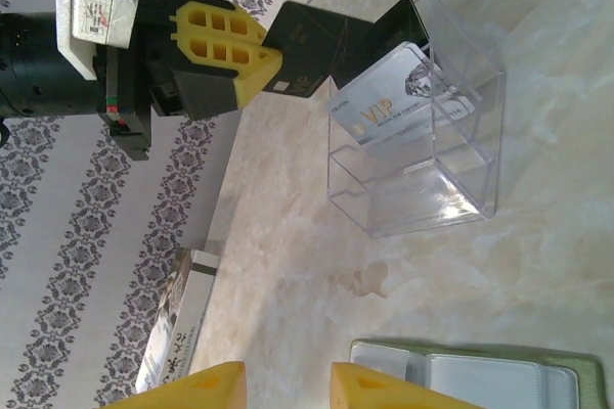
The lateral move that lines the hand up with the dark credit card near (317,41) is 0.019 meters right.
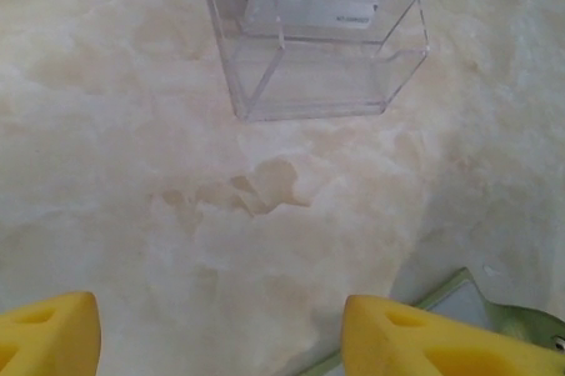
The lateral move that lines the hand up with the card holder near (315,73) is 0.055 meters right.
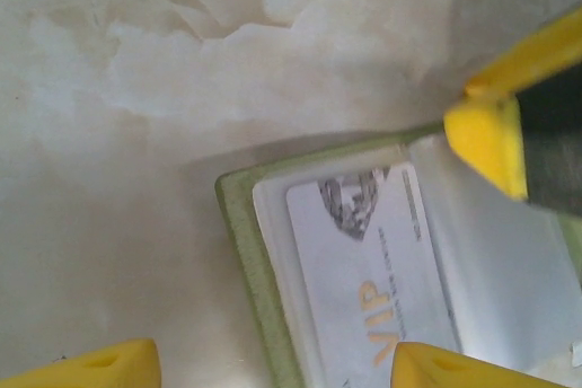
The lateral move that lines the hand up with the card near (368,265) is 0.030 meters right.
